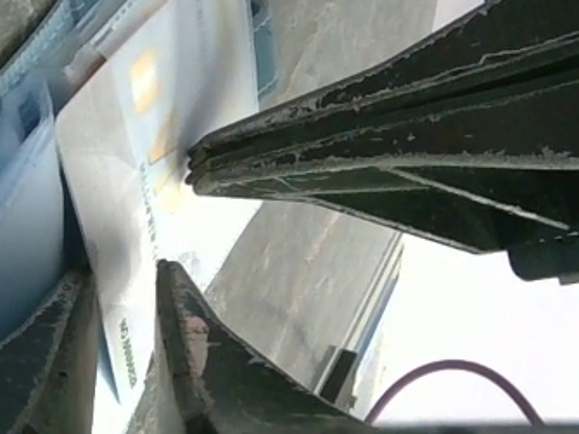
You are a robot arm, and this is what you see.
the spot at (363, 82)/the spot at (401, 279) farther from lens	the spot at (401, 279)
measured distance the spot at (189, 360) to the spot at (363, 82)	3.0 inches
sensor-to-spot at (189, 360) distance	3.7 inches
the spot at (280, 71) vs the spot at (108, 275) farther	the spot at (280, 71)
